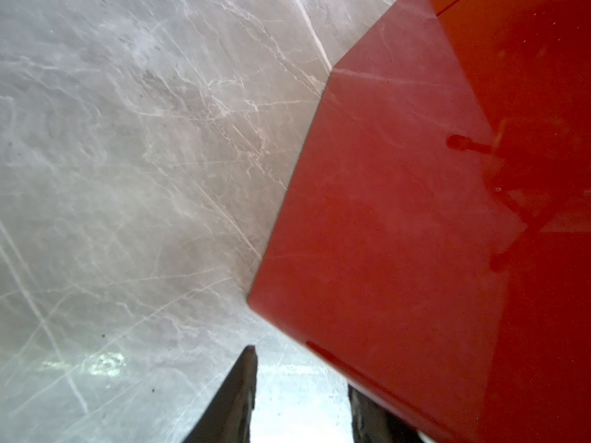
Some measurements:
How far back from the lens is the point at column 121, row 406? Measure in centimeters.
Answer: ~12.0 centimeters.
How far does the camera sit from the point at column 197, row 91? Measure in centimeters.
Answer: ~14.9 centimeters.
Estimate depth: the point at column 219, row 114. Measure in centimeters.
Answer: ~15.2 centimeters.
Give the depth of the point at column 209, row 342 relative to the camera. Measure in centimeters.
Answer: ~13.7 centimeters.
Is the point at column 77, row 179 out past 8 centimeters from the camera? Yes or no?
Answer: Yes.
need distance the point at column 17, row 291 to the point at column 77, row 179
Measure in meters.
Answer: ~0.050 meters.
